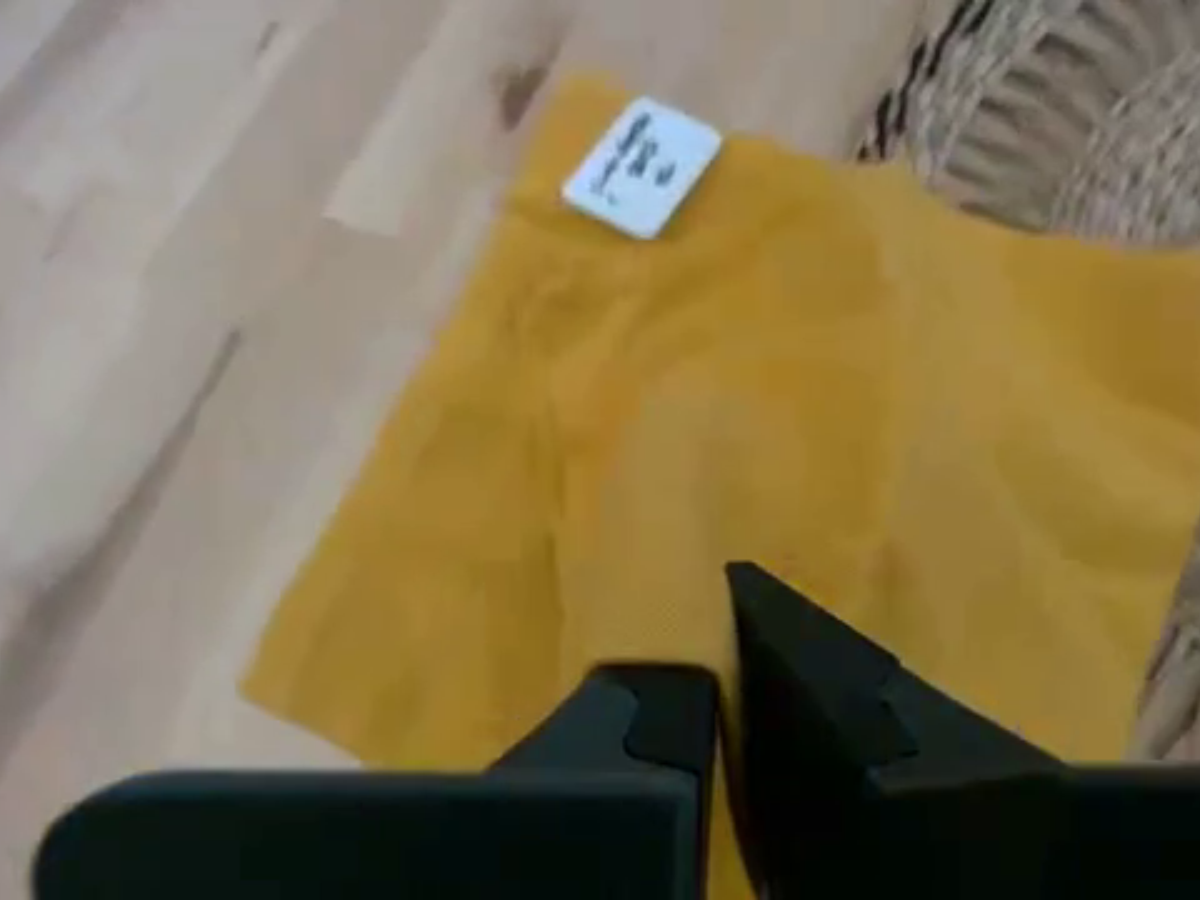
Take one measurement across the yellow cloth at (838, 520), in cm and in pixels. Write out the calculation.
Real size ~ 22.4 cm
Edges: (403, 400), (1164, 611)
Size in pixels = sqrt((1164 - 403)**2 + (611 - 400)**2) = 790 px
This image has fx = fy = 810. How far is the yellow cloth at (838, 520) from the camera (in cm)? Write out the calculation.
Depth = focal length * real size / size in pixels = 810 * 22.4 / 790 = 23.0 cm
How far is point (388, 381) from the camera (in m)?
0.25
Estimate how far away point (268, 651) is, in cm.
22.7
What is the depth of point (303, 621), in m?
0.23
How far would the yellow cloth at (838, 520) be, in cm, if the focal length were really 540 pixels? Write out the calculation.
Depth = focal length * real size / size in pixels = 540 * 22.4 / 790 = 15.3 cm
